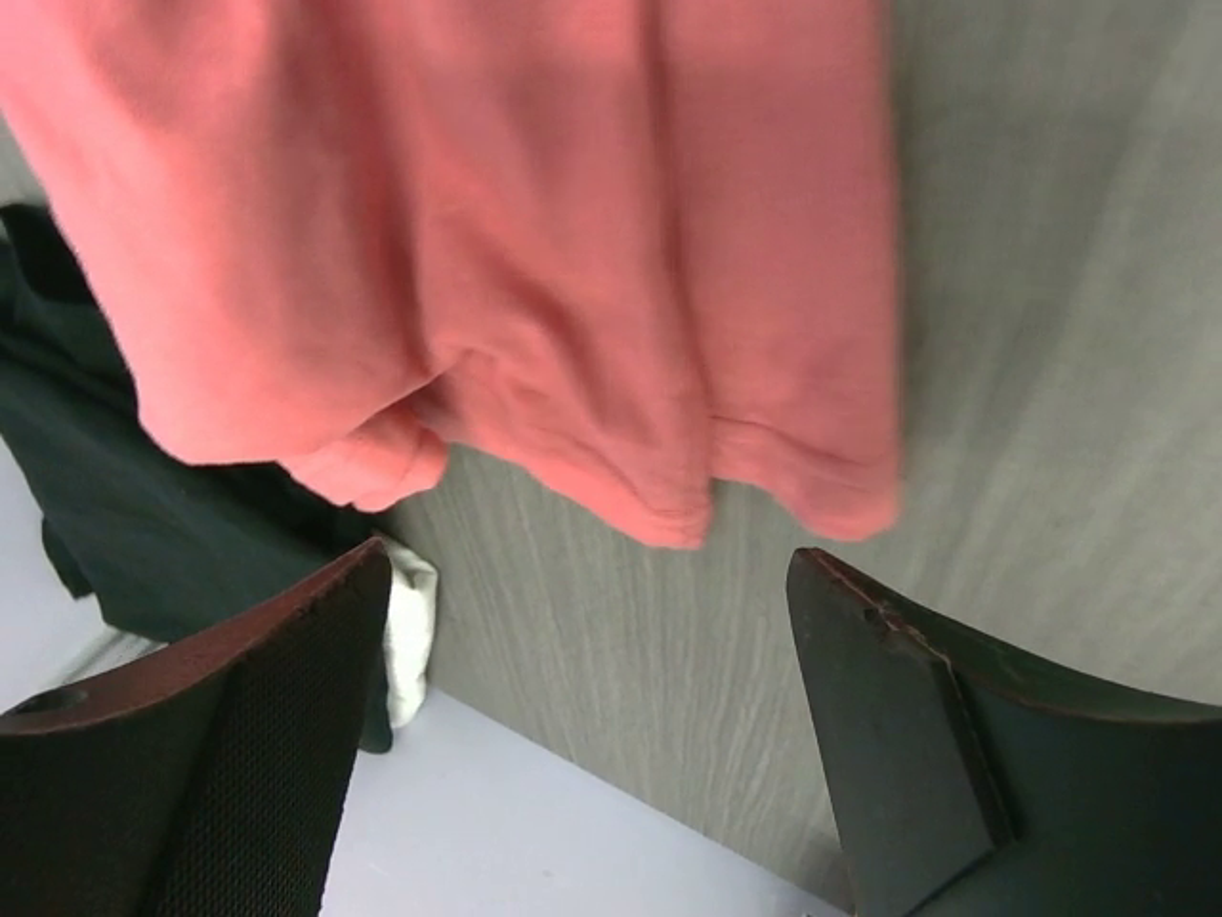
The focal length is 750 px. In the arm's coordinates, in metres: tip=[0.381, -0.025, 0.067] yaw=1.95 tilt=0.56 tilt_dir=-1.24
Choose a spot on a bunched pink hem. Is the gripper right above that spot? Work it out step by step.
Bunched pink hem: at (478, 249)
Going straight down, the gripper lands at: (685, 435)
Gap right in the picture ≈ -0.050 m
Gap up in the picture ≈ 0.035 m
Picture right, in the arm's axes = (cos(yaw), sin(yaw)) = (cos(1.95), sin(1.95)) = (-0.370, 0.929)
Picture up, in the arm's axes = (-sin(yaw), cos(yaw)) = (-0.929, -0.370)
Move = gap right · picture right + gap up · picture up = -0.050 · (-0.370, 0.929) + 0.035 · (-0.929, -0.370) = (-0.014, -0.059) m
Goal = tip + move = (0.381, -0.025) + (-0.014, -0.059) = (0.367, -0.084) m
Length of the move = √((-0.014)² + (-0.059)²) = 0.061 m
Lined up (within 0.02 m)? 0.061 ≥ 0.02, so no
